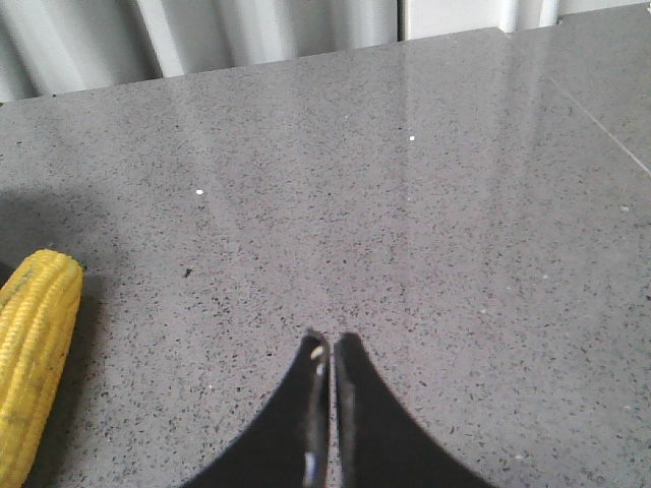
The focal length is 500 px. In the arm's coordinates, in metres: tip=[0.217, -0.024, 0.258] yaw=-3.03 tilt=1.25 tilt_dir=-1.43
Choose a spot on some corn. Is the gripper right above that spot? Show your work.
Corn: at (42, 294)
Where the gripper would land: below the picture
Gap right in the picture ≈ -0.177 m
Gap up in the picture ≈ 0.139 m
Picture right, in the arm's axes = (cos(yaw), sin(yaw)) = (cos(-3.03), sin(-3.03)) = (-0.994, -0.111)
Picture up, in the arm's axes = (-sin(yaw), cos(yaw)) = (0.111, -0.994)
Move = gap right · picture right + gap up · picture up = -0.177 · (-0.994, -0.111) + 0.139 · (0.111, -0.994) = (0.191, -0.119) m
New position = tip + move = (0.217, -0.024) + (0.191, -0.119) = (0.408, -0.143) m
Distance to move = √(0.191² + (-0.119)²) = 0.225 m
Lined up (within 0.02 m)? 0.225 ≥ 0.02, so no
